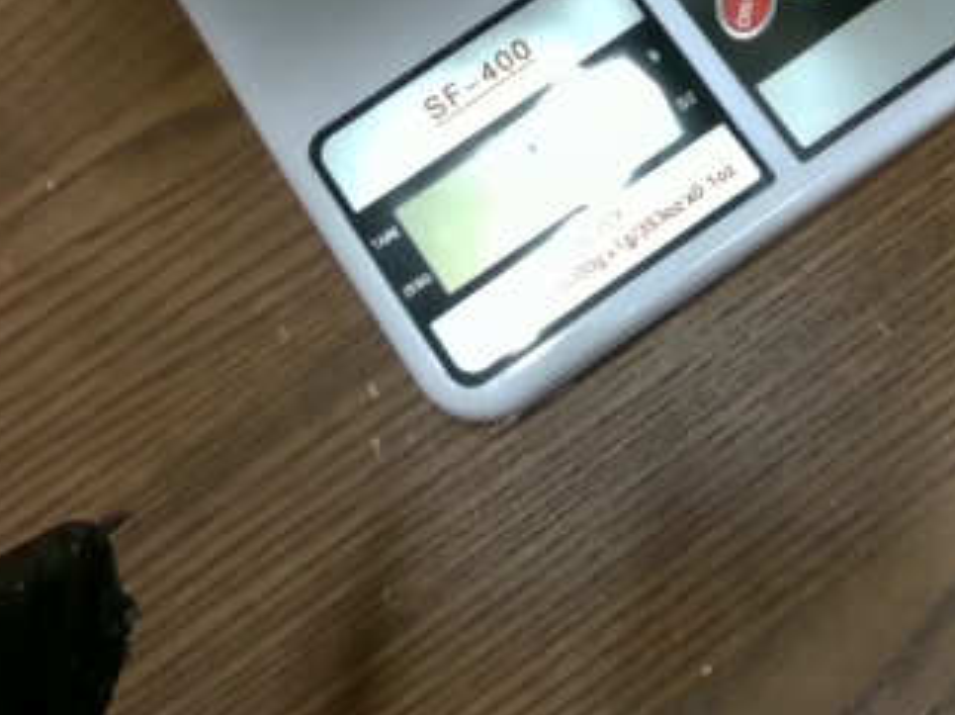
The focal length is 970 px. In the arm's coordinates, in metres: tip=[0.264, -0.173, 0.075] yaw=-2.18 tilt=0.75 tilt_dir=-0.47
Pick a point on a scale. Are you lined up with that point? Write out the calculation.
Scale: at (624, 90)
Going straight down, the gripper lands at: (648, 555)
Offset right in the picture ~ -0.003 m
Offset up in the picture ~ 0.081 m
Picture right, in the arm's axes = (cos(yaw), sin(yaw)) = (cos(-2.18), sin(-2.18)) = (-0.572, -0.820)
Picture up, in the arm's axes = (-sin(yaw), cos(yaw)) = (0.820, -0.572)
Move = offset right * picture right + offset up * picture up = -0.003 * (-0.572, -0.820) + 0.081 * (0.820, -0.572) = (0.068, -0.044) m
New position = tip + move = (0.264, -0.173) + (0.068, -0.044) = (0.332, -0.217) m
Distance to move = sqrt(0.068**2 + (-0.044)**2) = 0.081 m
Lined up (within 0.02 m)? 0.081 >= 0.02, so no
